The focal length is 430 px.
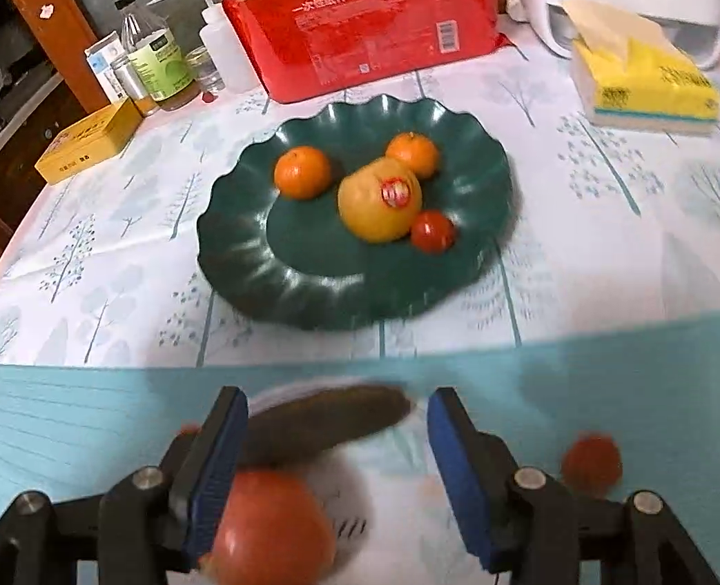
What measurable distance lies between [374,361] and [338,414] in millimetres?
50

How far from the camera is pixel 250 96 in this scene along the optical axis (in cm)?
50.6

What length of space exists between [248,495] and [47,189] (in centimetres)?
68.0

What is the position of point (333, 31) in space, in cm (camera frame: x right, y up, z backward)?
(-2.4, 27.0, -37.6)

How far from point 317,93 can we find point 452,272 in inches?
12.23

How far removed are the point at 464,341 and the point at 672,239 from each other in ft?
0.576

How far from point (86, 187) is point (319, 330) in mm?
464

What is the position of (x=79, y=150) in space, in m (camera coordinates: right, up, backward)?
(-0.427, 0.219, -0.514)

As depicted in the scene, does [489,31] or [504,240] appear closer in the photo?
[504,240]

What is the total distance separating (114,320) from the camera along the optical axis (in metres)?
0.328

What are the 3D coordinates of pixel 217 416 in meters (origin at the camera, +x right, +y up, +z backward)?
(-0.037, -0.033, -0.103)

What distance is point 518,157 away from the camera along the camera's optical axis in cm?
31.9

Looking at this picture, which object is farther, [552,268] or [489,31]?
[489,31]

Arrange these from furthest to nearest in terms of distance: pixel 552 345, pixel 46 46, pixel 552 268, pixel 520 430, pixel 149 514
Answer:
1. pixel 46 46
2. pixel 552 268
3. pixel 552 345
4. pixel 520 430
5. pixel 149 514

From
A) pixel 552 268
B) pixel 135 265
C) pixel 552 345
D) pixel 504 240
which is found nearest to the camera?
pixel 552 345

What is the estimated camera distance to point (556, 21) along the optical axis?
14.12 inches

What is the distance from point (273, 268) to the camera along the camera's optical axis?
0.306 metres

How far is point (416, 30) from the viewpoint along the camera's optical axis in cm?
38.7

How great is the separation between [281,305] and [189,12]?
0.498 meters

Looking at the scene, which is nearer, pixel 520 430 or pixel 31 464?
pixel 520 430

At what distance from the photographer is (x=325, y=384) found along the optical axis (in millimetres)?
250

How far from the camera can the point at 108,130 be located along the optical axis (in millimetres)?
501

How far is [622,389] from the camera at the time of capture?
0.200 meters
